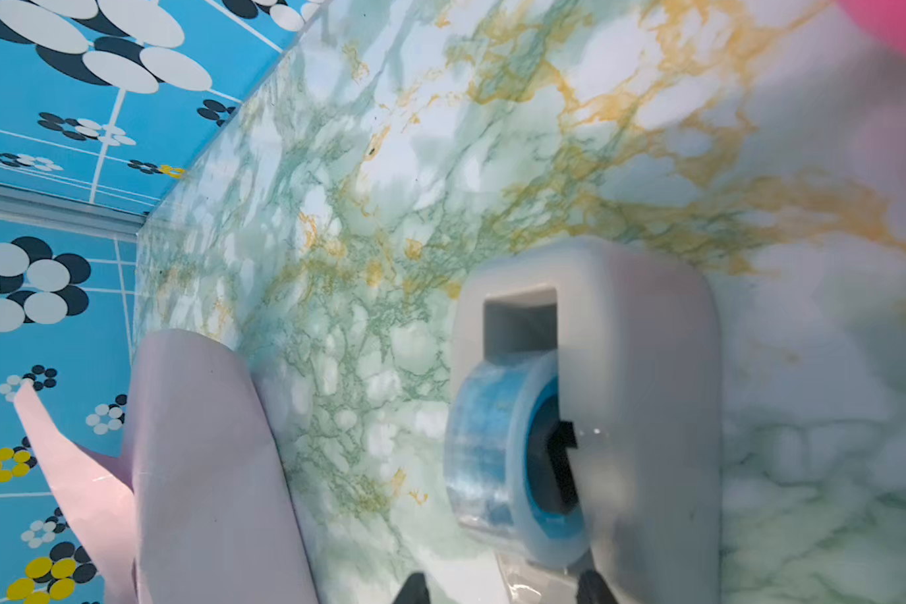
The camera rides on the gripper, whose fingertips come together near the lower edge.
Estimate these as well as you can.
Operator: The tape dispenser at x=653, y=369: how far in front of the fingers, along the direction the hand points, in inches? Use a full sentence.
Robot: Along the tool axis, the tape dispenser at x=653, y=369 sits beyond the tool tip by 0.8 in.
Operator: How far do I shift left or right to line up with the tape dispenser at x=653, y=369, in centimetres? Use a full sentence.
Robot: To line the gripper up with the tape dispenser at x=653, y=369, it needs to move 3.4 cm to the right.
